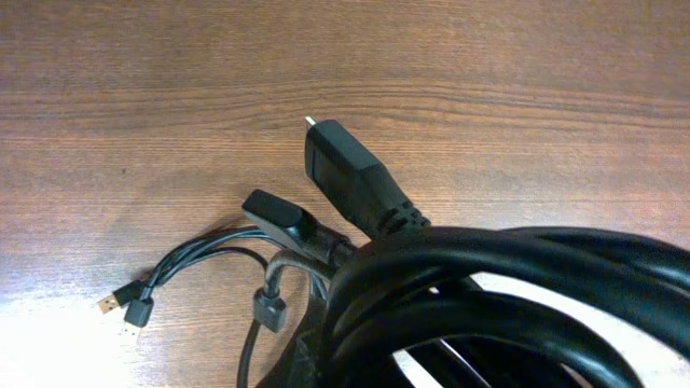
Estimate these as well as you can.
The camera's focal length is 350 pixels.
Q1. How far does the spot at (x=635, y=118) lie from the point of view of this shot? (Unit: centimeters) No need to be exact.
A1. 34 cm

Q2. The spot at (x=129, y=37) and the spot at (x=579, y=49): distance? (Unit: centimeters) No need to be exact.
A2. 40 cm

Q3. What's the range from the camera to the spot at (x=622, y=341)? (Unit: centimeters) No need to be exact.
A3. 36 cm

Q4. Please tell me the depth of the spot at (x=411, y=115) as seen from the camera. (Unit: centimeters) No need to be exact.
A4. 31 cm

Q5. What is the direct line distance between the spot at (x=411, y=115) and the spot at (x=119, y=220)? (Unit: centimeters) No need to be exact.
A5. 27 cm

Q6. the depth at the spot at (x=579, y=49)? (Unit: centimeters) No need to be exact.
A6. 33 cm

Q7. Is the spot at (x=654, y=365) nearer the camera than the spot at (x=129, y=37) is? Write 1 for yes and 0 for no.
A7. 0

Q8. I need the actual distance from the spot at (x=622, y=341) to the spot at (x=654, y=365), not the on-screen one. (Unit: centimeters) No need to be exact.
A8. 5 cm

